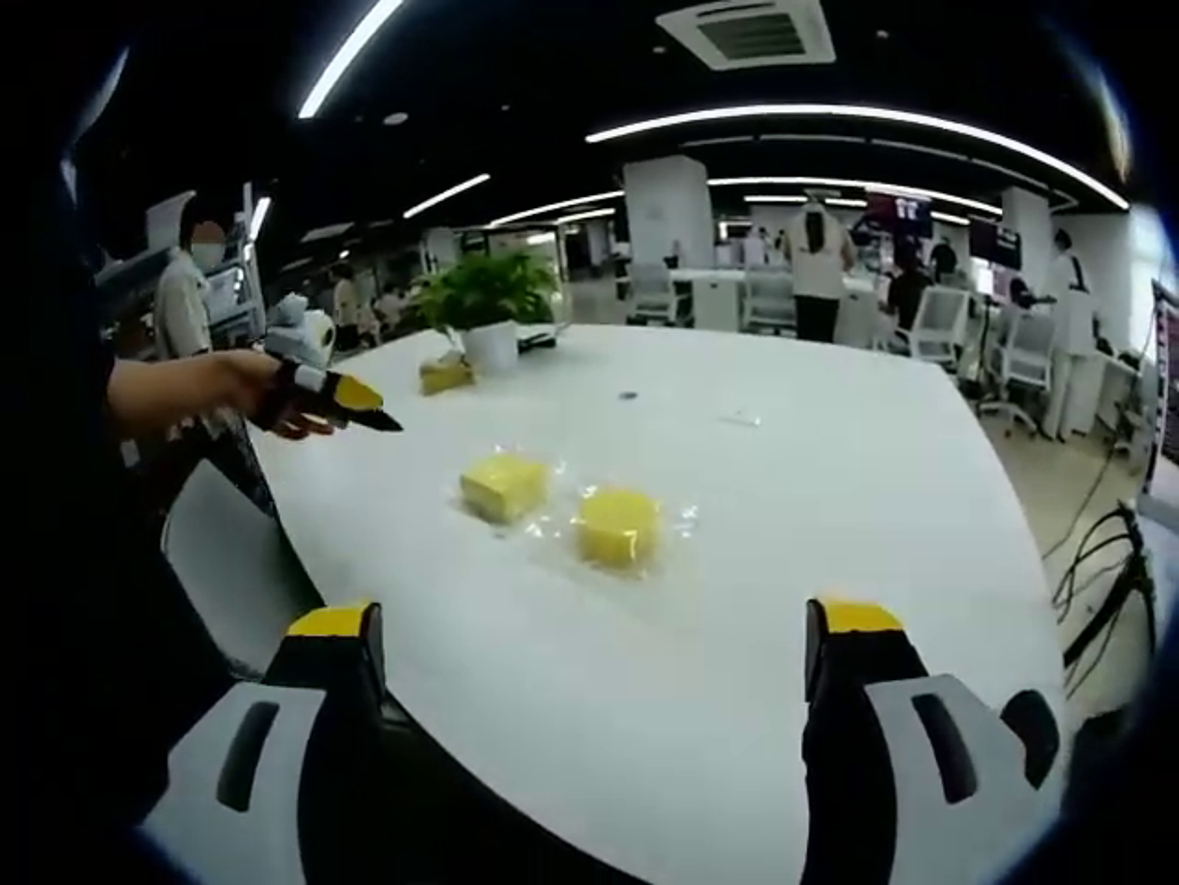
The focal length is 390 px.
Operator: Someone says the yellow silicone block @ (505, 483) is nearer to the camera than the potted plant. Are they right?
a: no
b: yes
Robot: b
Operator: If you swept your eyes up from the bottom edge of the picture, which of the potted plant or the yellow silicone block @ (505, 483) would you come to first?
a: the potted plant
b: the yellow silicone block
Robot: b
